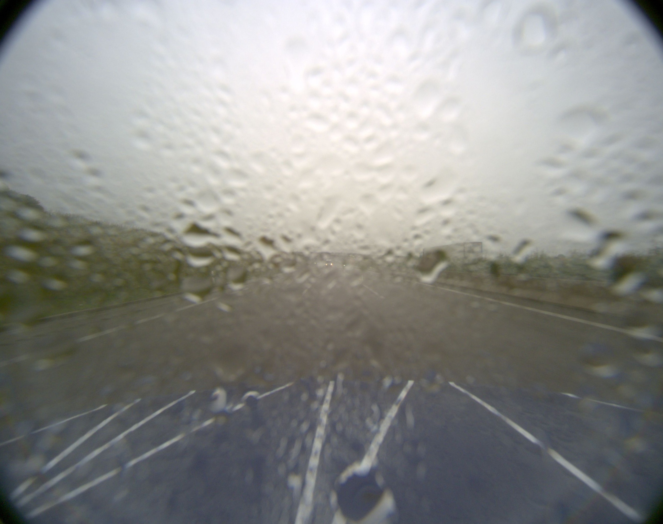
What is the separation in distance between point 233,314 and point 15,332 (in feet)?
18.0

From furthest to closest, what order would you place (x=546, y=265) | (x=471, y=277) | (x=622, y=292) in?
(x=471, y=277), (x=546, y=265), (x=622, y=292)

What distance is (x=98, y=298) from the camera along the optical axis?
1143 cm

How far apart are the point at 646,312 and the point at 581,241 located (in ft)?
10.1

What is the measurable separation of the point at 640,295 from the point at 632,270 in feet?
4.76

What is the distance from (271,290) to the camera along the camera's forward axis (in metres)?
14.1

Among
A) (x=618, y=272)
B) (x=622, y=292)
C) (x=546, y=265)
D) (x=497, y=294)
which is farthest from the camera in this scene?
(x=497, y=294)

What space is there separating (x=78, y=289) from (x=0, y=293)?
8.93ft

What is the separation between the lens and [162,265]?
18.1 metres

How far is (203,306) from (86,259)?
10166 millimetres

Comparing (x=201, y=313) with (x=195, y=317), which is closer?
(x=195, y=317)

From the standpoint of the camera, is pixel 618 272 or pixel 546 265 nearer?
pixel 618 272

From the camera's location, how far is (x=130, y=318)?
7.49 metres

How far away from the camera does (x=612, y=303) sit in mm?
5806

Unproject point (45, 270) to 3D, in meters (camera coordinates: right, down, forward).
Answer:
(-13.45, 0.27, 10.91)

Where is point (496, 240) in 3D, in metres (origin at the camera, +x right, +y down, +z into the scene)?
(21.07, -3.12, 30.02)

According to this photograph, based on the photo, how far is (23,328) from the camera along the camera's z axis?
6505mm

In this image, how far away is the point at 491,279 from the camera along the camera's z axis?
10.3 m

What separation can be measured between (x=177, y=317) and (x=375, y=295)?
7960 millimetres

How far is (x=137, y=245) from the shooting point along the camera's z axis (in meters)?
19.3

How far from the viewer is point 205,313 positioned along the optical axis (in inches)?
315

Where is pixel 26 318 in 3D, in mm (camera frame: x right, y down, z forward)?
(-10750, 1905, 8168)

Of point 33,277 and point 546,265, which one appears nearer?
point 546,265
